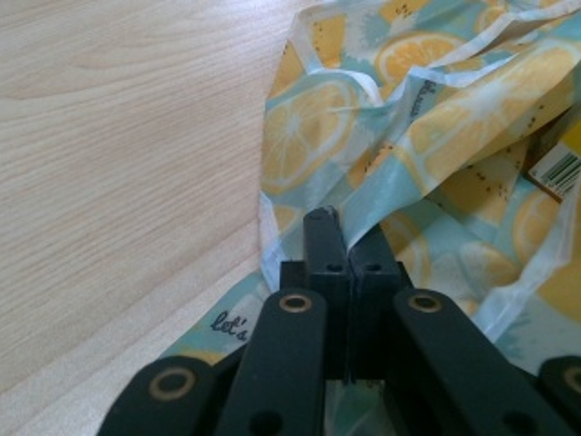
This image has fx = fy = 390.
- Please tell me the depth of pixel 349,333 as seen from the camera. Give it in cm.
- 8.2 cm
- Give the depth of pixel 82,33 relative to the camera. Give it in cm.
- 17.3 cm
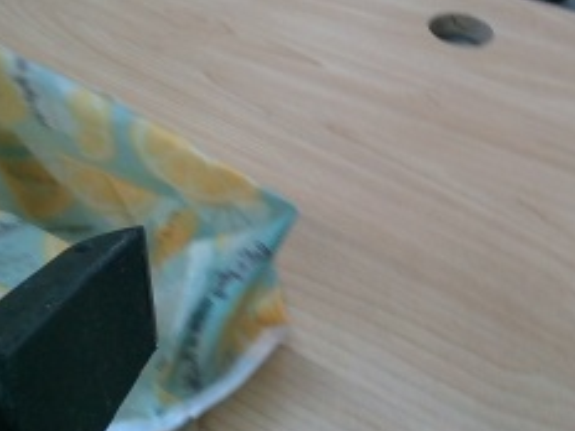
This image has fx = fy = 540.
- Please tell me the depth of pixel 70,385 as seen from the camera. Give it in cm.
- 7.2 cm
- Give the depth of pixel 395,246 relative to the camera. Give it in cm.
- 25.3 cm
